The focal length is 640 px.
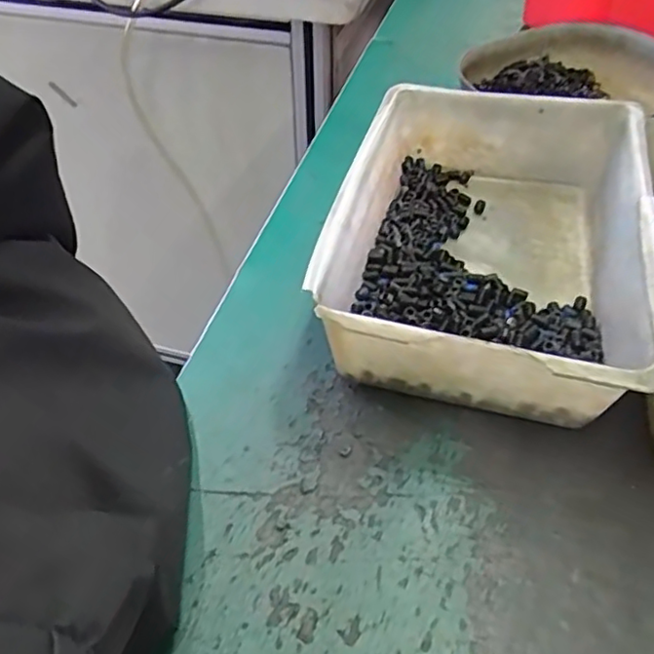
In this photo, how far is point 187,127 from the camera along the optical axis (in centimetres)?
75.6

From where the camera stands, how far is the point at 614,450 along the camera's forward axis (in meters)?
0.265

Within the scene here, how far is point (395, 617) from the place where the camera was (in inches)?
8.78

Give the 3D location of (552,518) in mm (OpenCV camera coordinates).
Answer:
(86, 73, 246)

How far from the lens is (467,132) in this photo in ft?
1.276

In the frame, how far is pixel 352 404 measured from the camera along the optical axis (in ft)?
0.945

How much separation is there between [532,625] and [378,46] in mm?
484

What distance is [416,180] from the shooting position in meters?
0.388

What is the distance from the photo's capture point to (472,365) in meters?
0.253

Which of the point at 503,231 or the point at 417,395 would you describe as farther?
the point at 503,231

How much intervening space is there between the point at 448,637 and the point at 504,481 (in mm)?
67

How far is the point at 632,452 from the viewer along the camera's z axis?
0.862 ft

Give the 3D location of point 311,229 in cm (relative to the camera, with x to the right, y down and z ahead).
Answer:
(-0.9, -5.8, 38.1)

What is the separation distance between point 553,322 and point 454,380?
7.2cm

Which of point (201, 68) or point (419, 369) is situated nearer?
point (419, 369)

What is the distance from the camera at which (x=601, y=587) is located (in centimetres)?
22.8

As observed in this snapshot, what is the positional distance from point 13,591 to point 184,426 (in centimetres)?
13.2

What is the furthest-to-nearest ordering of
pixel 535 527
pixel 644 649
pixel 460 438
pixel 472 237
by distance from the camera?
pixel 472 237, pixel 460 438, pixel 535 527, pixel 644 649

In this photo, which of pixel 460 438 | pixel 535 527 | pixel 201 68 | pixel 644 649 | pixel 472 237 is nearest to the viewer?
pixel 644 649

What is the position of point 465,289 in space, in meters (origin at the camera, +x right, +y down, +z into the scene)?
(0.068, -0.018, 0.316)

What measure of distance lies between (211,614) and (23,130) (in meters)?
0.198

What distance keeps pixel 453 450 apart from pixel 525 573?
0.054 metres

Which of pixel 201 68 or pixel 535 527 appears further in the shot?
pixel 201 68
